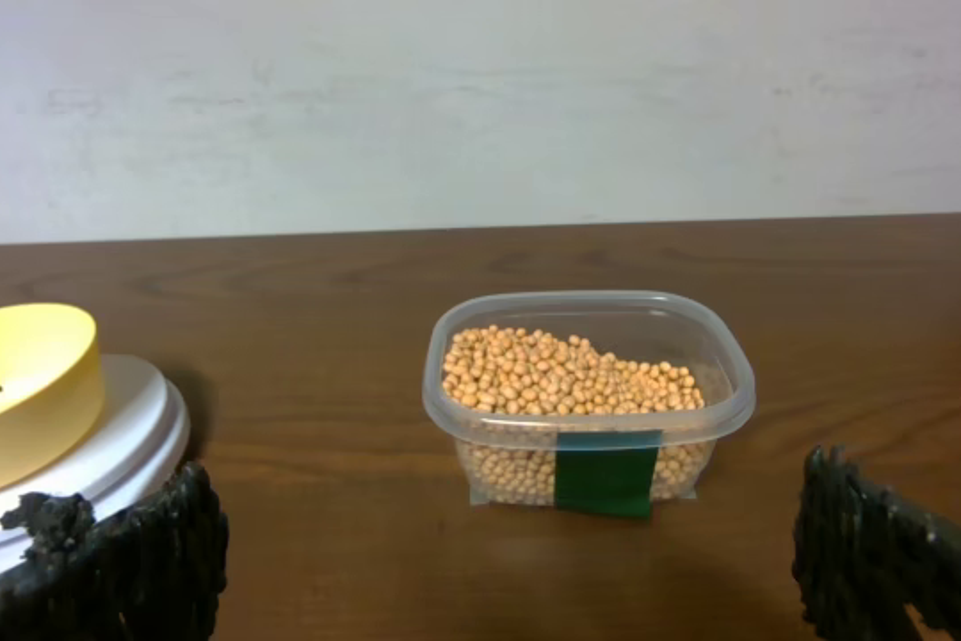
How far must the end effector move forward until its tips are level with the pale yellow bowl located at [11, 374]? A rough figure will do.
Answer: 204 mm
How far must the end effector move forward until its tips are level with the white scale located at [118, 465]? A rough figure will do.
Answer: 155 mm
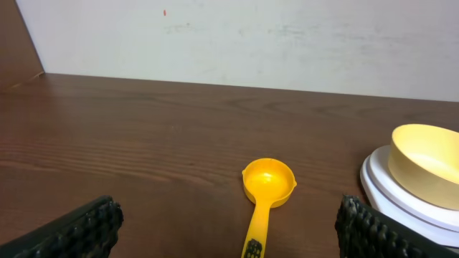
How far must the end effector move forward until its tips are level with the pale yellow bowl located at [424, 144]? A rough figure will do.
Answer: 202 mm
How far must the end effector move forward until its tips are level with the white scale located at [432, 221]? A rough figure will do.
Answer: 110 mm
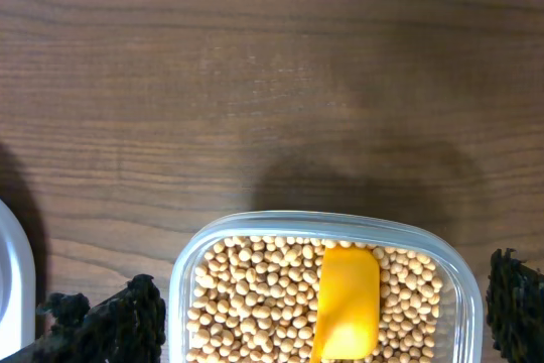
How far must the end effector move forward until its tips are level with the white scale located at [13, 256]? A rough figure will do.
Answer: 124 mm
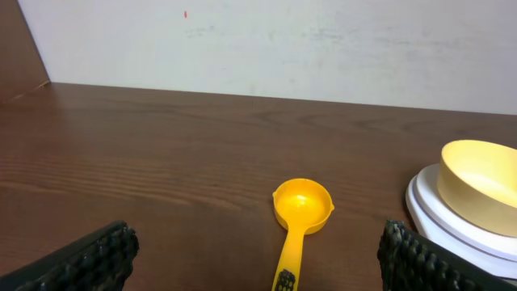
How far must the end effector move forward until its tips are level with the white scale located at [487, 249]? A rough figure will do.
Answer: 110 mm
